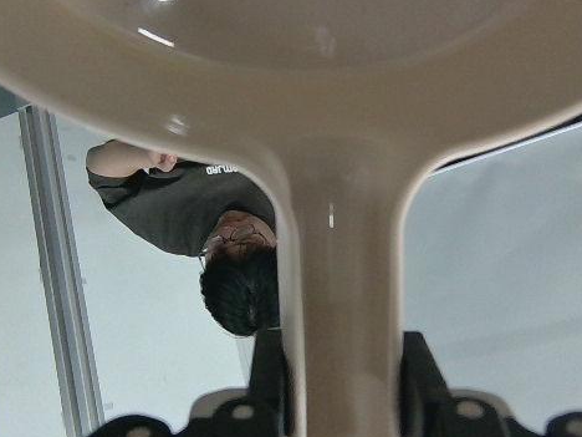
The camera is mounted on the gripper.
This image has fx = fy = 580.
(1) For this image, determine the depth of point column 449, row 20. Reply in plain English.
Solution: The estimated depth of point column 449, row 20 from the camera is 18.7 centimetres.
(2) How far into the scene is point column 4, row 386, counting from the camera? Reply in plain English.
Solution: The image puts point column 4, row 386 at a depth of 185.1 centimetres.
(3) Estimate how far from the lens point column 203, row 79 is. Reply in plain English.
Solution: From where the picture was taken, point column 203, row 79 is about 17.6 centimetres away.
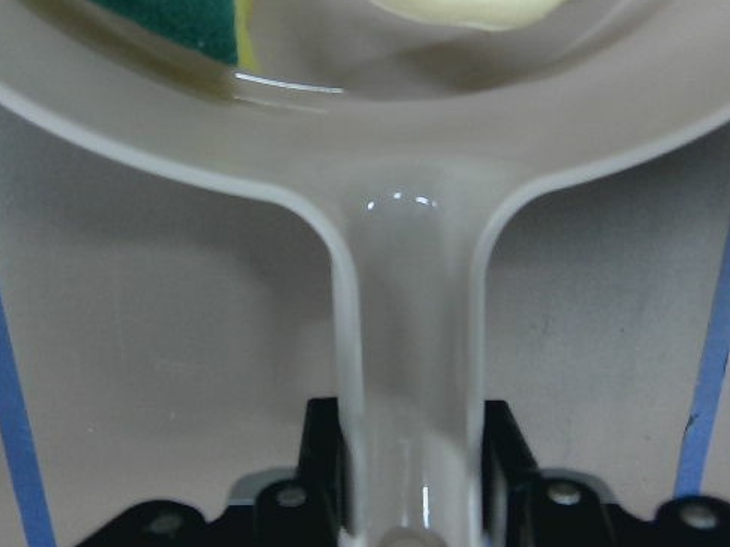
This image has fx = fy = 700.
(4) For this image, determine the depth of point column 307, row 467. Reply in plain English.
Solution: The estimated depth of point column 307, row 467 from the camera is 12.2 centimetres.
(5) How far into the scene is point column 591, row 48, counting from the camera? Reply in plain English.
Solution: The image puts point column 591, row 48 at a depth of 18.9 centimetres.
(6) Estimate how far from the lens point column 718, row 159 is. Reply in plain English.
Solution: From where the picture was taken, point column 718, row 159 is about 21.6 centimetres away.
